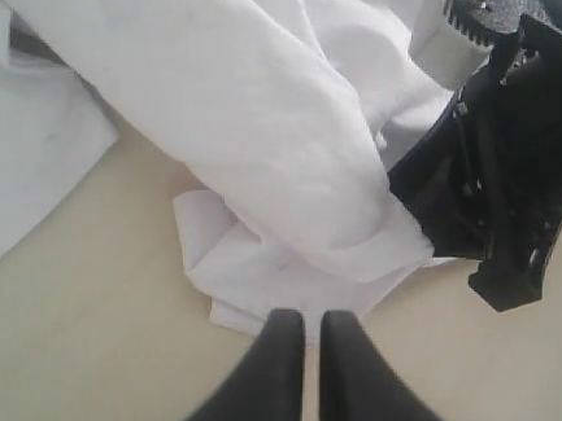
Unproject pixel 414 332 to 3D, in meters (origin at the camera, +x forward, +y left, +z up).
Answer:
(0.338, -0.072, -0.065)

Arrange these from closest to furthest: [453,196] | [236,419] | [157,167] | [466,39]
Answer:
[236,419]
[466,39]
[453,196]
[157,167]

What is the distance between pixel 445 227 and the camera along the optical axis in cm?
25.9

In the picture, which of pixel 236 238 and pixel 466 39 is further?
pixel 236 238

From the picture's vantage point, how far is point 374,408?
7.9 cm

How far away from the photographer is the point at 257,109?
0.25 m

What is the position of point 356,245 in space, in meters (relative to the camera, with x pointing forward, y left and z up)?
(0.271, -0.032, -0.015)

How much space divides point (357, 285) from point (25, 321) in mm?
147

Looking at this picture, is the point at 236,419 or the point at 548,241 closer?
the point at 236,419

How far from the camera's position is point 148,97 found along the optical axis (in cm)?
25.5

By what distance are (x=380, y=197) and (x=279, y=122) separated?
0.05m

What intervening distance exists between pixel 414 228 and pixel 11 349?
0.17 meters

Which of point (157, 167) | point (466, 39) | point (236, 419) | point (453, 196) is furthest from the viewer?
point (157, 167)

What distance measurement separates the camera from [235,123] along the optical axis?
0.835 ft

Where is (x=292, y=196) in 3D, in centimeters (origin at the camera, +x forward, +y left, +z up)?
(26.0, -0.5, 0.6)

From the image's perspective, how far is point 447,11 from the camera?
194 mm

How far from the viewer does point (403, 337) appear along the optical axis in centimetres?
33.4

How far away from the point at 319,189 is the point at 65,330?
12.0 cm

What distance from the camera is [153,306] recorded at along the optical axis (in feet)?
0.95

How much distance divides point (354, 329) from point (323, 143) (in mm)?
165

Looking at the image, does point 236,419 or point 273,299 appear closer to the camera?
point 236,419

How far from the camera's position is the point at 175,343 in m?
0.29

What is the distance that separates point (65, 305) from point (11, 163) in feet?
0.21
